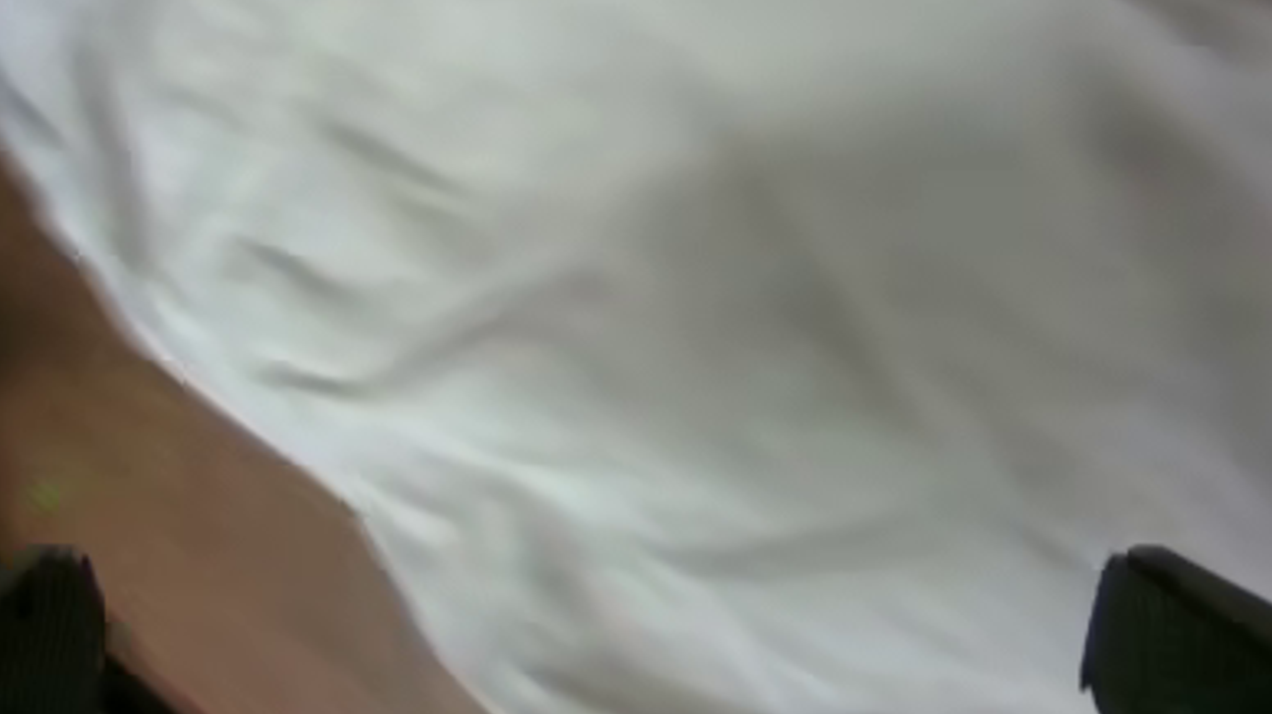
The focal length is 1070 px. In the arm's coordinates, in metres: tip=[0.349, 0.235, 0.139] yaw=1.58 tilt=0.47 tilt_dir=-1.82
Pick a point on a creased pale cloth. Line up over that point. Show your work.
Creased pale cloth: pixel (801, 155)
Spot straight below the gripper: (895, 204)
Offset right in the image: about -0.019 m
Offset up in the image: about 0.008 m
Image right, in the arm's axes = (cos(yaw), sin(yaw)) = (cos(1.58), sin(1.58)) = (-0.009, 1.000)
Image up, in the arm's axes = (-sin(yaw), cos(yaw)) = (-1.000, -0.009)
Move = offset right * image right + offset up * image up = -0.019 * (-0.009, 1.000) + 0.008 * (-1.000, -0.009) = (-0.008, -0.019) m
Goal = tip + move = (0.349, 0.235) + (-0.008, -0.019) = (0.341, 0.216) m
Distance to move = sqrt((-0.008)^2 + (-0.019)^2) = 0.021 m
Already lined up (within 0.02 m)? 0.021 >= 0.02, so no
